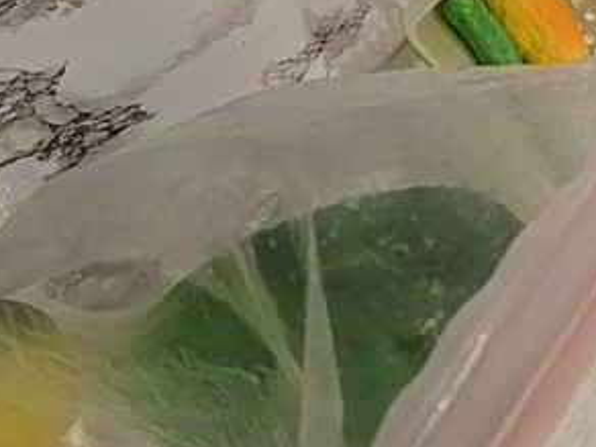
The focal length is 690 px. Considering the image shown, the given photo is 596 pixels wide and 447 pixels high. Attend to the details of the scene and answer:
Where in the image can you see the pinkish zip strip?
[584,319]

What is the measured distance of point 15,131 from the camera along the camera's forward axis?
1.123 feet

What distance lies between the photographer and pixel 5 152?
338 mm

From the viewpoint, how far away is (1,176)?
0.333 meters

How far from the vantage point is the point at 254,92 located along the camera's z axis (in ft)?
1.339

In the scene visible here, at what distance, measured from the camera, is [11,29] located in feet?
1.167

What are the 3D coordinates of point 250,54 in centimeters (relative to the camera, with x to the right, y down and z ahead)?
(-2.9, -10.4, 41.6)

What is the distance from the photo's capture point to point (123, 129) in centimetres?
36.9

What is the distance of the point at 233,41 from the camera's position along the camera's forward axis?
413 mm

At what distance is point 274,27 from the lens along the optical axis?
16.87 inches

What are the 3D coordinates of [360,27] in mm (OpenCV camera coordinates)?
(43, -134, 459)
